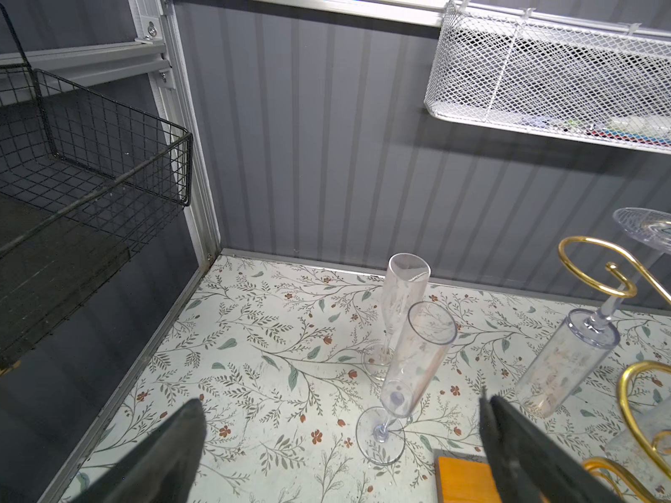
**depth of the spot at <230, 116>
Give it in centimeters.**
53

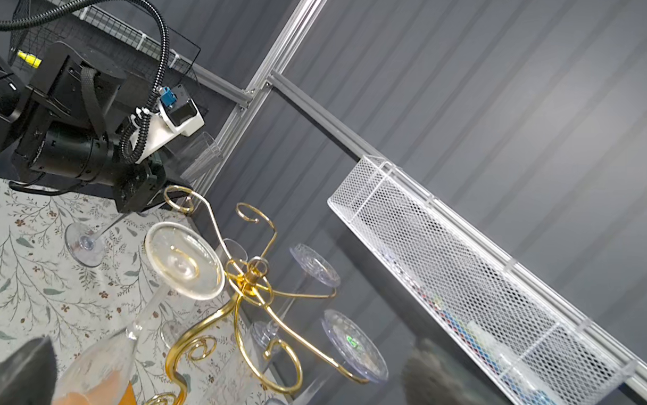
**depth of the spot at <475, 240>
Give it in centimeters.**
67

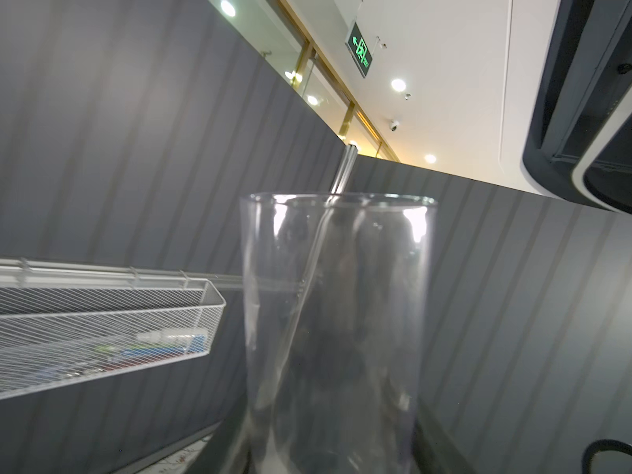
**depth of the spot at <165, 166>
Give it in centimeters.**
51

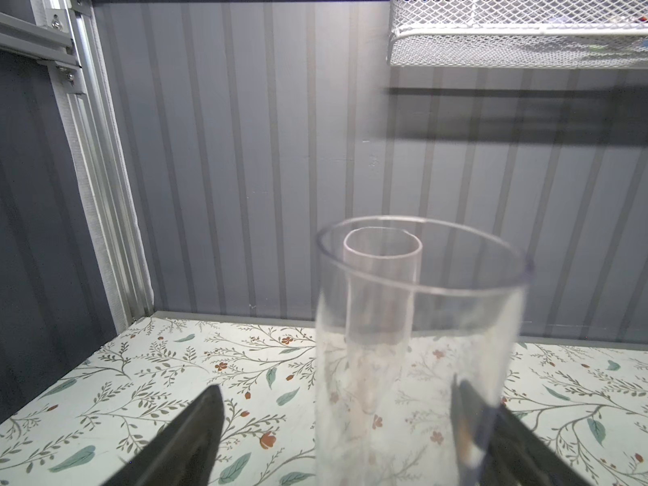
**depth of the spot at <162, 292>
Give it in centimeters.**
53

